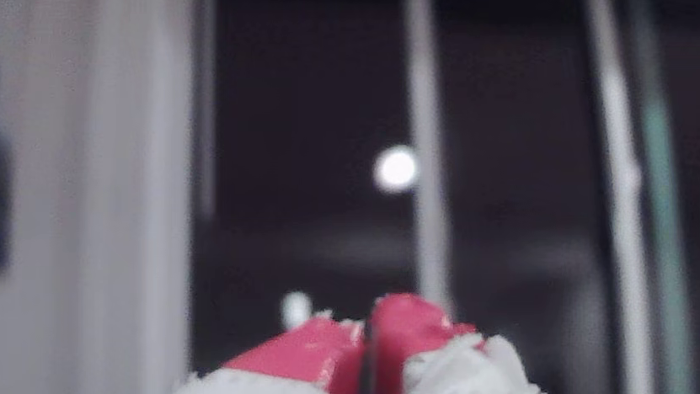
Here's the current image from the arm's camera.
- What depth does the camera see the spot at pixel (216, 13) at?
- I'd say 180.6 centimetres.
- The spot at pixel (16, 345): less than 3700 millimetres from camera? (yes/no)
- Yes.
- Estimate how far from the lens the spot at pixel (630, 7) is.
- The camera is 198.1 centimetres from the spot at pixel (630, 7).
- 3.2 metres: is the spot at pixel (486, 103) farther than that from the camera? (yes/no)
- No.
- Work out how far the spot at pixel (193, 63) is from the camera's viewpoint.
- Roughly 177.3 centimetres.
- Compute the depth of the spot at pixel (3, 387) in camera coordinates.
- Maybe 157.1 centimetres.
